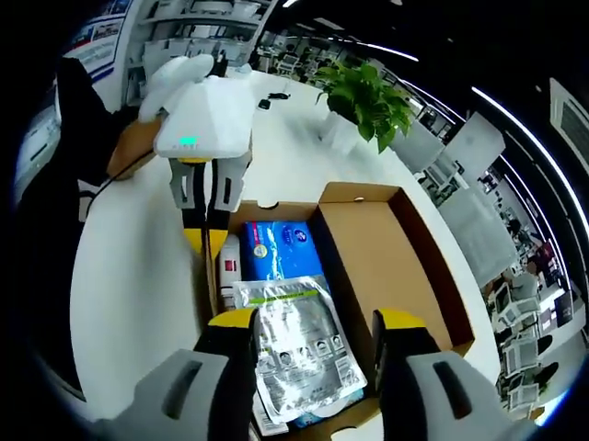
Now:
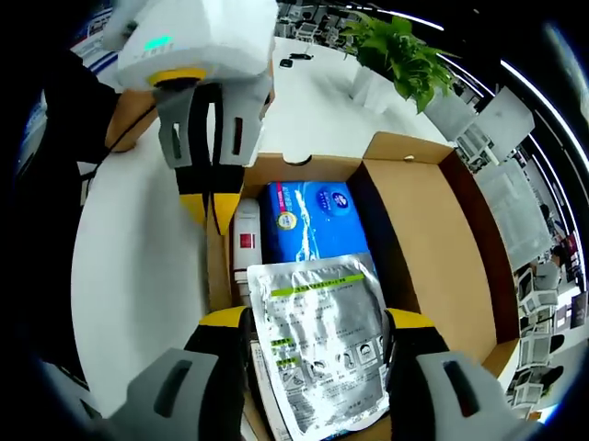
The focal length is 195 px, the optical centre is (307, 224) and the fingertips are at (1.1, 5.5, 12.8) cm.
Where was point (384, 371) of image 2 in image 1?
[340, 364]
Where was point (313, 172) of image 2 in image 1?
[280, 214]
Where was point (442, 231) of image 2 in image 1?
[385, 256]
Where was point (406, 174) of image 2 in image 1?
[356, 212]
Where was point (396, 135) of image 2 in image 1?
[345, 183]
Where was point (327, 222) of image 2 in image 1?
[290, 252]
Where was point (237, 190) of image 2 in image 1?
[226, 228]
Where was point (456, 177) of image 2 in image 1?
[403, 212]
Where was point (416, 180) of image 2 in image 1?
[365, 217]
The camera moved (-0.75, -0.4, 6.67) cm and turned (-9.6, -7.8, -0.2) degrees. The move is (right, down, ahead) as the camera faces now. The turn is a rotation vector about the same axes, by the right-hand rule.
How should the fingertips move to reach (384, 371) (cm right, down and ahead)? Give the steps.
In image 1: (340, 364)
Lens distortion: too large to triangulate
Depth by eye ≈ 13.0 cm
Right of the camera ≈ 7.0 cm
Down from the camera ≈ 13.5 cm
From the fingertips = (right, down, depth) − fingertips = (7.0, 13.5, 13.0) − (1.1, 5.5, 12.8) = (5.9, 8.0, 0.2) cm
Between the fingers? no
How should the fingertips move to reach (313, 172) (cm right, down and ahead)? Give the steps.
In image 1: (280, 214)
Lens distortion: small
Corrected for the turn = (280, 214) rotated by (9.6, 7.8, 0.2) degrees = (307, 181)
Shift in y = 181 − 172 = 9 px, too small to triangulate
Depth by eye ≈ 20.0 cm
Right of the camera ≈ 0.6 cm
Down from the camera ≈ -5.5 cm
From the fingertips = (right, down, depth) − fingertips = (0.6, -5.5, 20.0) − (1.1, 5.5, 12.8) = (-0.5, -11.0, 7.2) cm
Between the fingers? no
